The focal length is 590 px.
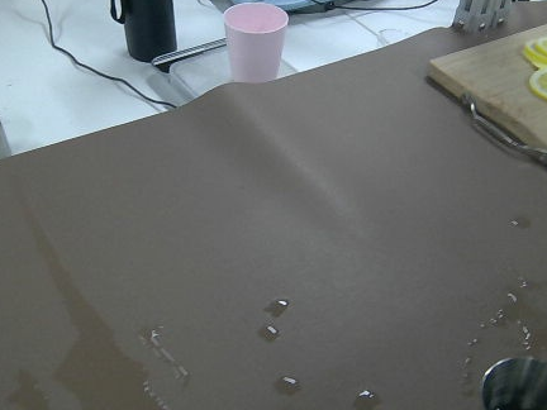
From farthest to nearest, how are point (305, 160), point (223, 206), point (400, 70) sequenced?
point (400, 70) > point (305, 160) > point (223, 206)

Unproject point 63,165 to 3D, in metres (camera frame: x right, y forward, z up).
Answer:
(-0.182, 0.519, 0.035)

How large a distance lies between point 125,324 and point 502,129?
39.6cm

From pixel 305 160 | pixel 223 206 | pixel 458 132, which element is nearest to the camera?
pixel 223 206

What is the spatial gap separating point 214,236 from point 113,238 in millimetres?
77

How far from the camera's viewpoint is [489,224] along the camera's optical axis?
18.93 inches

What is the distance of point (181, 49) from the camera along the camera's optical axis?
82.6 centimetres

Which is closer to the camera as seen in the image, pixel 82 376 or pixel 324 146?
pixel 82 376

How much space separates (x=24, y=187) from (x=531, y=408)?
41.4 centimetres

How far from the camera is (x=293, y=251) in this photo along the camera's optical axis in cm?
45.4

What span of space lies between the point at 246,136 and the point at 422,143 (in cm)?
16.7

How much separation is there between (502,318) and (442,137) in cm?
21.0

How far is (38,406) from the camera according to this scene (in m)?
0.36

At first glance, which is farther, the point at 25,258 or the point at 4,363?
the point at 25,258

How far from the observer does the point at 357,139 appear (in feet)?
1.83

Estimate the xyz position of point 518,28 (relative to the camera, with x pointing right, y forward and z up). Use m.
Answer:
(0.302, 0.718, 0.218)

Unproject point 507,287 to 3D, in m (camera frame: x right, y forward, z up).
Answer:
(0.174, 0.433, -0.062)

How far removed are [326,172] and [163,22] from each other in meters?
0.41

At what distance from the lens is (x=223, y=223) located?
474 mm

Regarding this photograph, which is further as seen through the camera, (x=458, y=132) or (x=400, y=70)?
(x=400, y=70)

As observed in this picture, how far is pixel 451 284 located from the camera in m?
0.43

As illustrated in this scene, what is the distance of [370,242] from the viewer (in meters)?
0.46

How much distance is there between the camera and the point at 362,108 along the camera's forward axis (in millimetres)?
595
